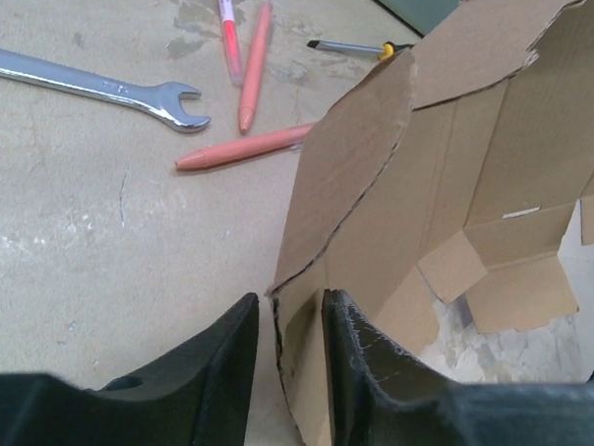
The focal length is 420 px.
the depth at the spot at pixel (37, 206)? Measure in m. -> The spot at pixel (37, 206) has a depth from the camera of 0.196 m.
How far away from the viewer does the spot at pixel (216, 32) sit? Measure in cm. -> The estimated depth of the spot at pixel (216, 32) from the camera is 31.1 cm.
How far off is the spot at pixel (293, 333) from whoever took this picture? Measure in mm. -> The distance from the camera to the spot at pixel (293, 333) is 133 mm.
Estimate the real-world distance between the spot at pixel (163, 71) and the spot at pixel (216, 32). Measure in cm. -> The distance from the spot at pixel (163, 71) to the spot at pixel (216, 32) is 6.5 cm.
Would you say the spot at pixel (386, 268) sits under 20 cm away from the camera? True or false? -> false
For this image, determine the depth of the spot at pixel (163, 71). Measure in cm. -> The spot at pixel (163, 71) lies at roughly 26.9 cm from the camera.
